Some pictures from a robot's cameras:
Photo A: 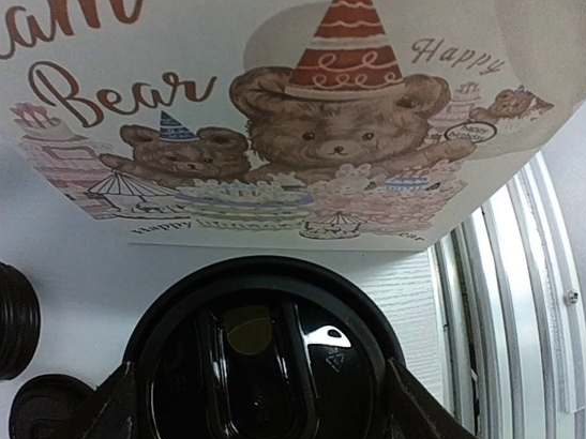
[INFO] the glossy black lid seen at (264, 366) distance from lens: 9.3 cm
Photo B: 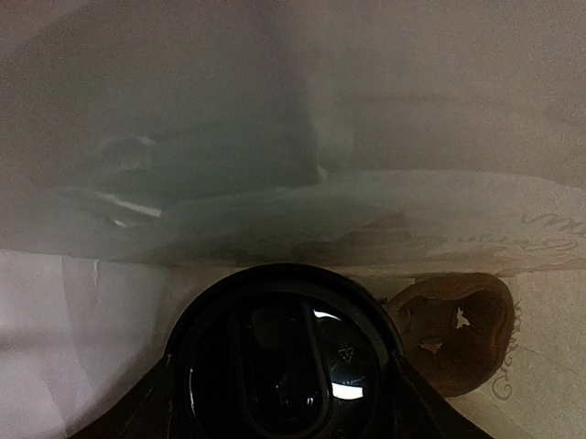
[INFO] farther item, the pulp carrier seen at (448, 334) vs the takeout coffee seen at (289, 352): the pulp carrier
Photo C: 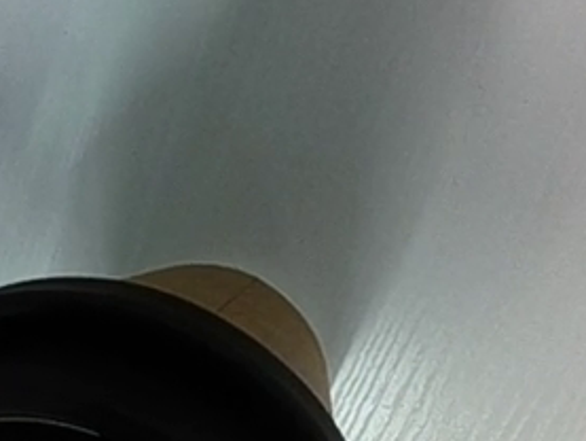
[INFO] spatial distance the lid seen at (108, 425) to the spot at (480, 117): 12.8 cm
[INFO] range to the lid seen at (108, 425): 8.8 cm
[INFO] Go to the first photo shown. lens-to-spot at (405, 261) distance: 23.7 cm
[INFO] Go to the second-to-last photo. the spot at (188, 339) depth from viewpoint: 8.8 cm
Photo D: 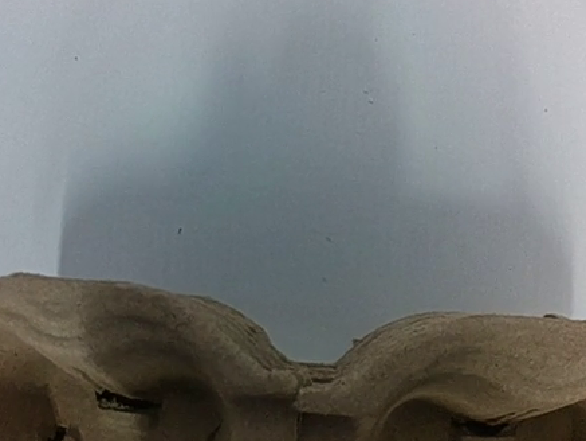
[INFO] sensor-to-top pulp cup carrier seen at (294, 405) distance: 8.1 cm
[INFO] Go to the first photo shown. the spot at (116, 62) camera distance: 7.5 cm
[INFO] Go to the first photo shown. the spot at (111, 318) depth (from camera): 21.7 cm
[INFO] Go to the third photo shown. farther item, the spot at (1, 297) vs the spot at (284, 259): the spot at (284, 259)
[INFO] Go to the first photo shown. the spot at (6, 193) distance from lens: 24.4 cm
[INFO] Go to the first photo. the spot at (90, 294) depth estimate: 22.2 cm
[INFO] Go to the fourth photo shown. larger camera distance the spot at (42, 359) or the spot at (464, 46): the spot at (464, 46)
